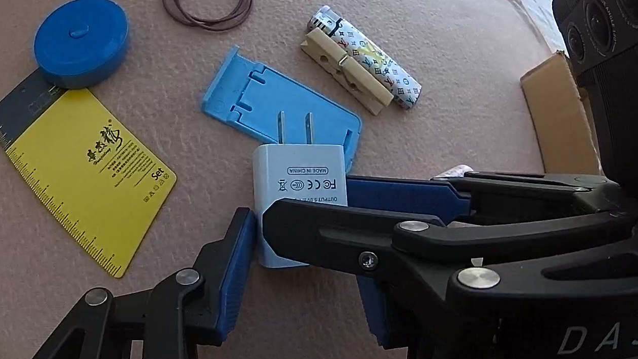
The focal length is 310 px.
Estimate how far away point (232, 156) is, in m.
0.136
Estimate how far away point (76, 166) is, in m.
0.105
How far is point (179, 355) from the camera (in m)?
0.048
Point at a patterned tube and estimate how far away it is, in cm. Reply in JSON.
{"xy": [395, 78], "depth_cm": 18.2}
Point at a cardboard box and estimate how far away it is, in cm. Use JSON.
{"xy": [558, 106], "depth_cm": 23.7}
